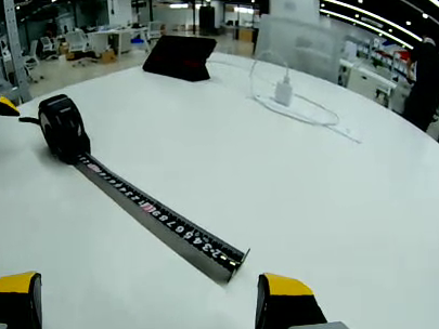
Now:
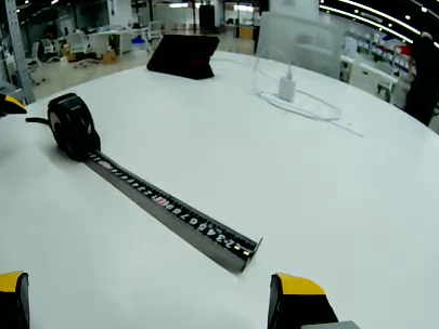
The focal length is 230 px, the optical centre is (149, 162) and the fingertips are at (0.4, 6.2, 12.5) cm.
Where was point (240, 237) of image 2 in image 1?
[227, 247]
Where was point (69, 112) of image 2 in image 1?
[59, 114]
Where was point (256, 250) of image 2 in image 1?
[243, 261]
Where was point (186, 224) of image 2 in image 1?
[172, 232]
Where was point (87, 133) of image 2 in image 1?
[77, 135]
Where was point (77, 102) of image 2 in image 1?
[67, 104]
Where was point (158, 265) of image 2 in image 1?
[144, 272]
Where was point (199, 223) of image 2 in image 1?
[186, 231]
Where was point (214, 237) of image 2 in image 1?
[200, 246]
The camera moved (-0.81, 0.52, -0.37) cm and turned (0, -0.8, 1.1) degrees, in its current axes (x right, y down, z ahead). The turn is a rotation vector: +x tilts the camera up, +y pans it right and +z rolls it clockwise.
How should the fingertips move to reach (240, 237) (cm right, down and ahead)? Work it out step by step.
In image 1: (227, 247)
Lens distortion: too large to triangulate
Depth ≈ 17.0 cm
Right of the camera ≈ 7.4 cm
Down from the camera ≈ 6.1 cm
Offset = (right, down, depth) - fingertips = (7.4, 6.1, 17.0) - (0.4, 6.2, 12.5) = (7.0, -0.1, 4.5) cm
Would the fingertips close on that exact spot? no
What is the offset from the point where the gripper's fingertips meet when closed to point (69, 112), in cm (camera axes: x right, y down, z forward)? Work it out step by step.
In image 1: (59, 114)
Lens distortion: small
Without the rotation = (59, 114) rotated by (0, 0.8, -1.1) degrees = (62, 116)
Parallax in x = 62 - 69 = -7 px, too small to triangulate
Depth ≈ 28.3 cm
Right of the camera ≈ -10.4 cm
Down from the camera ≈ -6.7 cm
Offset = (right, down, depth) - fingertips = (-10.4, -6.7, 28.3) - (0.4, 6.2, 12.5) = (-10.8, -12.9, 15.8) cm
Would the fingertips close on that exact spot? no
